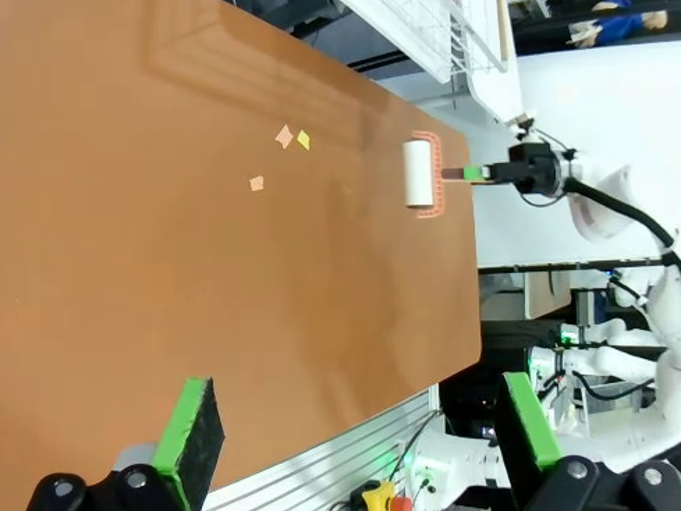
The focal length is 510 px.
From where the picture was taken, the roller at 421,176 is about 75.7 centimetres away.
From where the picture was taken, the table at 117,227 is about 43.7 centimetres away.
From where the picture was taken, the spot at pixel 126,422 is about 42.5 centimetres away.
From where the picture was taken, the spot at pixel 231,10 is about 58.1 centimetres away.
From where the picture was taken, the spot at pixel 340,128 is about 77.1 centimetres away.
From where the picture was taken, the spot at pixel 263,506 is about 68.8 centimetres away.
